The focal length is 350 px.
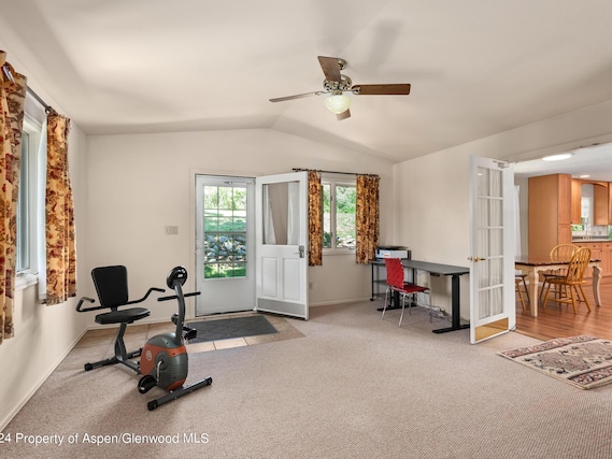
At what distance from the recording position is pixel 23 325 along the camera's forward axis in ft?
8.51

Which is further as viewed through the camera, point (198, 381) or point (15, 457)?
point (198, 381)

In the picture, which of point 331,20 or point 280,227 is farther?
point 280,227

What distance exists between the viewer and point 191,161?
16.1 ft

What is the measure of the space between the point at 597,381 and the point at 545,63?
8.27 feet

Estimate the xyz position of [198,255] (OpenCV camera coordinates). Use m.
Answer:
(-1.51, 0.36, 5.02)

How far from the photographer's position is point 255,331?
14.0ft

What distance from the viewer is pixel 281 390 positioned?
2.71 meters

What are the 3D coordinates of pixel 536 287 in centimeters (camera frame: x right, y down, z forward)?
(320, 81, 482)

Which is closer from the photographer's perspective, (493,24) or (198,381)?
(493,24)

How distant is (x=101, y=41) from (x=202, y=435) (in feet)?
8.33

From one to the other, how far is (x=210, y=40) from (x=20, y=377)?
2.68m

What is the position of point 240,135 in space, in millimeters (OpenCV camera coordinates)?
(-948, -1357, 5156)

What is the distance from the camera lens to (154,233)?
470 cm

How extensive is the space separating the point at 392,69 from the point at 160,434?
3226 millimetres

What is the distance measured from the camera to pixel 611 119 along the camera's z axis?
3.09 meters

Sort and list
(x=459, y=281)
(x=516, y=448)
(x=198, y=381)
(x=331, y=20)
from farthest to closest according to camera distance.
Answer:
(x=459, y=281) → (x=198, y=381) → (x=331, y=20) → (x=516, y=448)

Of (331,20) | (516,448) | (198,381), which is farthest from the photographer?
(198,381)

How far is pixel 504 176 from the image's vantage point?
413 cm

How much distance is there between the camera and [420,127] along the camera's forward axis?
4.33 metres

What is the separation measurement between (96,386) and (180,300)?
98 centimetres

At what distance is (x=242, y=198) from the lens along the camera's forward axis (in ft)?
17.4

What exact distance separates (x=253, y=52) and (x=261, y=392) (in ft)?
8.50
